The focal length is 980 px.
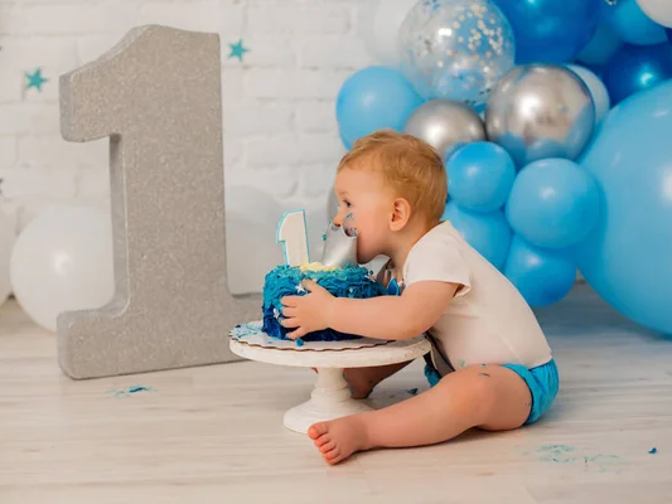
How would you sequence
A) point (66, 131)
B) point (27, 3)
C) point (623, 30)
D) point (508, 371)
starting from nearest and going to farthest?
point (508, 371), point (66, 131), point (623, 30), point (27, 3)

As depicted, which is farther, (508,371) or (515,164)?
(515,164)

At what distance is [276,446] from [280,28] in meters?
1.82

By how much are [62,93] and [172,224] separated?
14.1 inches

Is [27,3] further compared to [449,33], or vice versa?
[27,3]

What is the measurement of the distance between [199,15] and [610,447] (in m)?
2.02

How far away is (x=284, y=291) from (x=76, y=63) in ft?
5.67

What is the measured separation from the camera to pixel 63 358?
2.08 meters

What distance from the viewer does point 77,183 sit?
10.3ft

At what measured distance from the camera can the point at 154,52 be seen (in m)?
2.13

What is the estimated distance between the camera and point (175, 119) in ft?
7.07

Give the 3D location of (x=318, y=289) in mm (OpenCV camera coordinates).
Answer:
(-29, 61, 1610)

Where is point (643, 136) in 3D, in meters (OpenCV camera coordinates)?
(0.70, -0.26, 2.23)

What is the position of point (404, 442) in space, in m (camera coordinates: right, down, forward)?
(0.11, 0.31, 1.58)

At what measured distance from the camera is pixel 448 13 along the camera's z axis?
2318mm

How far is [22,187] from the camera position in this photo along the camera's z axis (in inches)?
123

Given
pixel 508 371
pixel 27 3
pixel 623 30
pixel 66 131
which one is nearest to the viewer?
pixel 508 371

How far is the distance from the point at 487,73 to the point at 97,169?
4.52 ft

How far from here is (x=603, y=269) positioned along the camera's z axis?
2.31m

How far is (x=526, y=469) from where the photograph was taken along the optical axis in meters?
1.49

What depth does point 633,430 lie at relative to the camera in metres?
1.68

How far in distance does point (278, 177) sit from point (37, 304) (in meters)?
0.96
